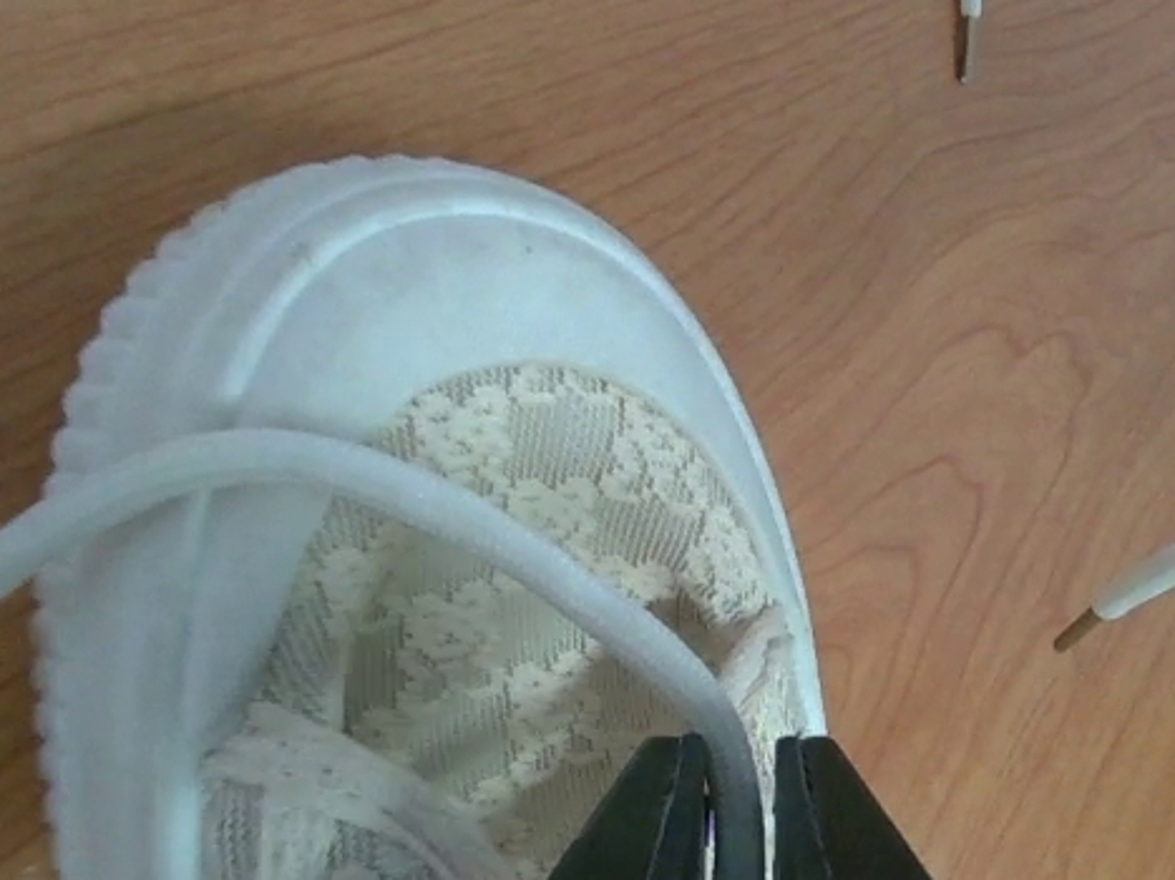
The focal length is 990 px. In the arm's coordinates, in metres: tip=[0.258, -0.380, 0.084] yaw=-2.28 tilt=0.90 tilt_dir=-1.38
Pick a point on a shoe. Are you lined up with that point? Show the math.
Shoe: at (406, 531)
Spot straight below the gripper: (742, 796)
Offset right in the image ≈ -0.025 m
Offset up in the image ≈ 0.026 m
Image right, in the arm's axes = (cos(yaw), sin(yaw)) = (cos(-2.28), sin(-2.28)) = (-0.651, -0.759)
Image up, in the arm's axes = (-sin(yaw), cos(yaw)) = (0.759, -0.651)
Move = offset right × image right + offset up × image up = -0.025 × (-0.651, -0.759) + 0.026 × (0.759, -0.651) = (0.036, 0.002) m
Target = tip + move = (0.258, -0.380) + (0.036, 0.002) = (0.294, -0.378) m
Length of the move = √(0.036² + 0.002²) = 0.036 m
Lined up (within 0.02 m)? 0.036 ≥ 0.02, so no
